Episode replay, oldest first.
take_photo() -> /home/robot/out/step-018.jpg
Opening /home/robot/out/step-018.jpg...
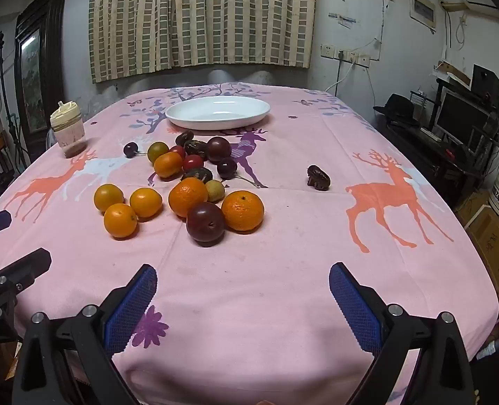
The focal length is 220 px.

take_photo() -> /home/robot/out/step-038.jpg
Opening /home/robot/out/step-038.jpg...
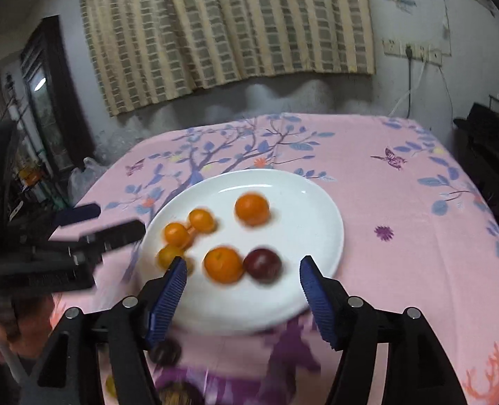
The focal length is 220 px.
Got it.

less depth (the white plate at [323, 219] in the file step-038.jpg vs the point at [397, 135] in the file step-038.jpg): the white plate at [323, 219] in the file step-038.jpg
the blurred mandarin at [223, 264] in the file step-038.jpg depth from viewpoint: 21.0cm
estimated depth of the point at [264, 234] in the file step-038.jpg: 27.5cm
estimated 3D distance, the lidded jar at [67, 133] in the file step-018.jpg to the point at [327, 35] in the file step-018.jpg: 137.1cm
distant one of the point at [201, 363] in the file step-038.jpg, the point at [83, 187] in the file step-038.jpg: the point at [83, 187] in the file step-038.jpg
